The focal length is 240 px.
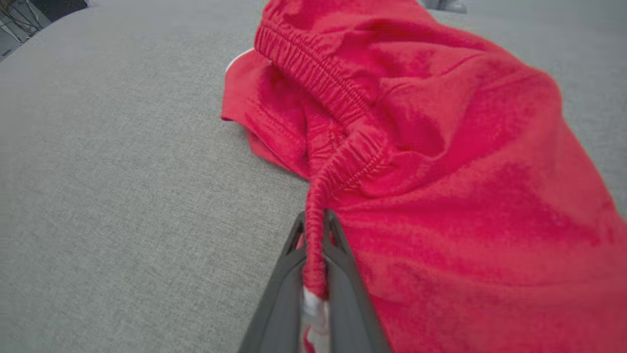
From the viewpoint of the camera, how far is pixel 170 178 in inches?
6.38

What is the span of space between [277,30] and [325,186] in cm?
9.0

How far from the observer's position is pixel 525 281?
0.335 feet

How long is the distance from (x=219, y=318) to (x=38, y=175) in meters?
0.200

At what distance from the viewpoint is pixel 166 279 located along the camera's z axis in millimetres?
133

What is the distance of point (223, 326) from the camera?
0.387 feet

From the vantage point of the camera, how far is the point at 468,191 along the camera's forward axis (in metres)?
0.112

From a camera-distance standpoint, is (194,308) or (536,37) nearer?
(194,308)

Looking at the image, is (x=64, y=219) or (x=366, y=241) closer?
(x=366, y=241)

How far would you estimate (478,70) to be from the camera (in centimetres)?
11.2

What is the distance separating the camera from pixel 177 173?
16.3 centimetres

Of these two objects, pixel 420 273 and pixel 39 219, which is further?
pixel 39 219

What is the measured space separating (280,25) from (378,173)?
9.6cm

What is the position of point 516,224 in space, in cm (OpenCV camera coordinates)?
(9.5, 2.2, 11.1)

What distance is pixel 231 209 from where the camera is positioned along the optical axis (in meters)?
0.144

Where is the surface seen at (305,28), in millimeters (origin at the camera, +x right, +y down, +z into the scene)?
(-4, -84, 137)

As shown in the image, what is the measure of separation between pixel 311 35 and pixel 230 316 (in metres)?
0.151
